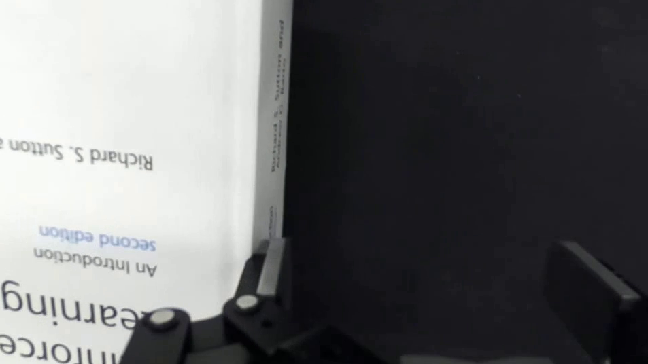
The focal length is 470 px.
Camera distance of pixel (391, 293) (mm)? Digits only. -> 236
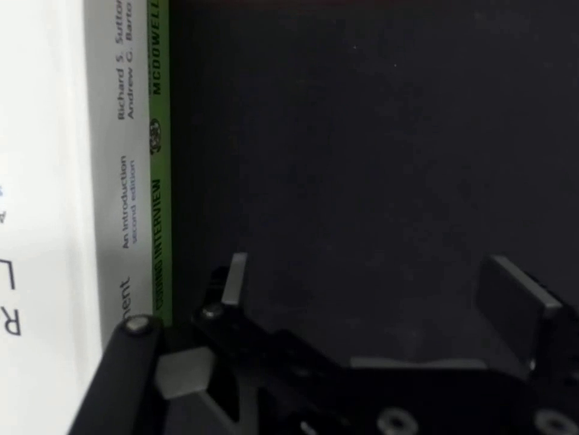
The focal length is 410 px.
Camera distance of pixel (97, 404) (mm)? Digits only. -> 80
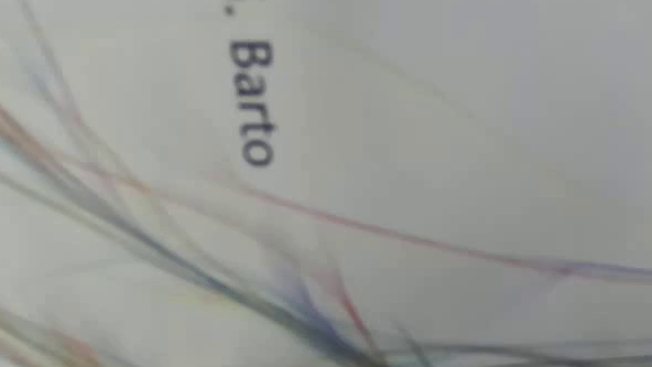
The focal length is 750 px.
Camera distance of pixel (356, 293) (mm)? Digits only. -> 99
